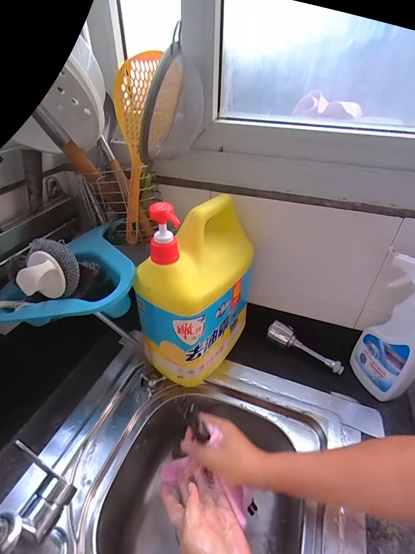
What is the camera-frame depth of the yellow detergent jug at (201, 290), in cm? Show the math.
Opposite edges: (213, 197), (190, 387)
Physical span across the line of sight ~ 31.4 cm
Span in the image = sqrt((213 - 190)**2 + (387 - 197)**2) = 191 px
Focal length ~ 280 px
Distance from the camera = focal length * physical span / span in the image = 280 * 31.4 / 191 = 46.0 cm
